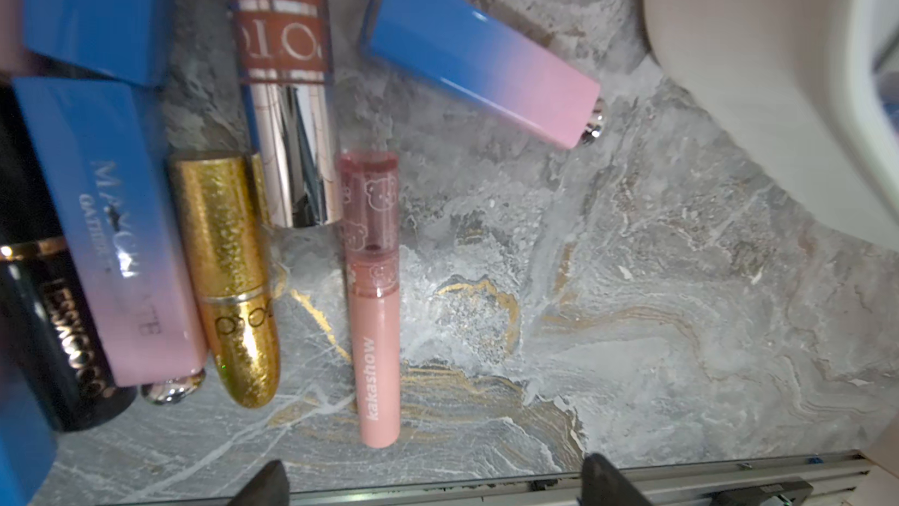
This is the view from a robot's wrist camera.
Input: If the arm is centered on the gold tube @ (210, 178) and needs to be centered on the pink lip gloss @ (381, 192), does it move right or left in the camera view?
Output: right
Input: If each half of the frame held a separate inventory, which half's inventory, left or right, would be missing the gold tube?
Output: right
